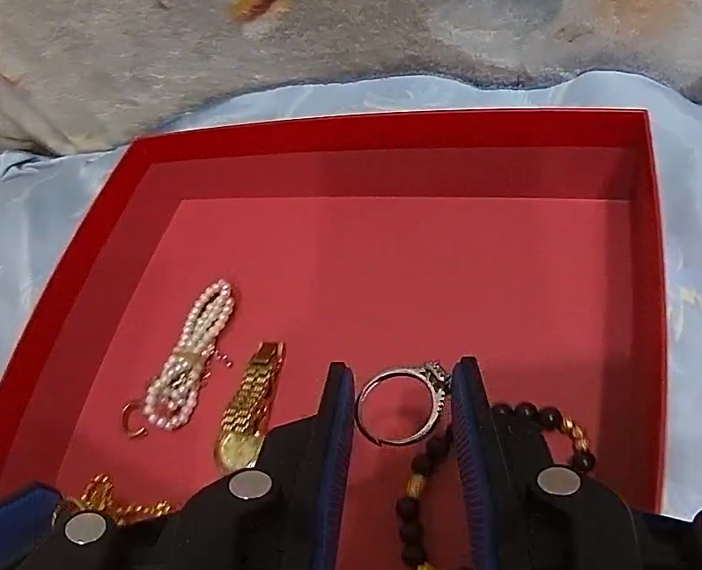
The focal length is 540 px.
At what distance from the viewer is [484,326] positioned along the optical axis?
197 millimetres

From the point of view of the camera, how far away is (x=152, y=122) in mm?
385

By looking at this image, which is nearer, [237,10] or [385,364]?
[385,364]

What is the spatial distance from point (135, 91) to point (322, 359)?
0.868ft

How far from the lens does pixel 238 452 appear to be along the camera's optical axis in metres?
0.20

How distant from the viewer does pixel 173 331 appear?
0.807 feet

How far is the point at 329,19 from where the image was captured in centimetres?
26.7

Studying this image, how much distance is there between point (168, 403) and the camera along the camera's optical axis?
8.56 inches

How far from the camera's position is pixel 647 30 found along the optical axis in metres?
0.21

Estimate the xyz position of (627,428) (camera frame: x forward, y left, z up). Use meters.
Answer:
(0.157, -0.089, -0.048)

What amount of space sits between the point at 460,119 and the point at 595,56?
0.10 m

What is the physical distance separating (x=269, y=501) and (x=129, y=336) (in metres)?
0.20

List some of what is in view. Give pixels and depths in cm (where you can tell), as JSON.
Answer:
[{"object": "pink pearl bracelet", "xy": [191, 359]}, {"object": "gold watch", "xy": [251, 412], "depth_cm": 20.2}, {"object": "dark bead bracelet", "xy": [427, 500]}, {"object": "red tray", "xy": [656, 271], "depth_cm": 13.9}, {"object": "silver ring", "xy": [401, 403]}]

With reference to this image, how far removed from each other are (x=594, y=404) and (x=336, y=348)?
0.325 ft

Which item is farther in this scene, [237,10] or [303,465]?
[237,10]

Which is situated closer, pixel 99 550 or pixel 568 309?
pixel 99 550

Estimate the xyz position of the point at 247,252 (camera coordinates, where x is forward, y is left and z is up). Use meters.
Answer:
(0.257, 0.050, 0.015)

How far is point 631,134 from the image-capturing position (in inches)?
6.76
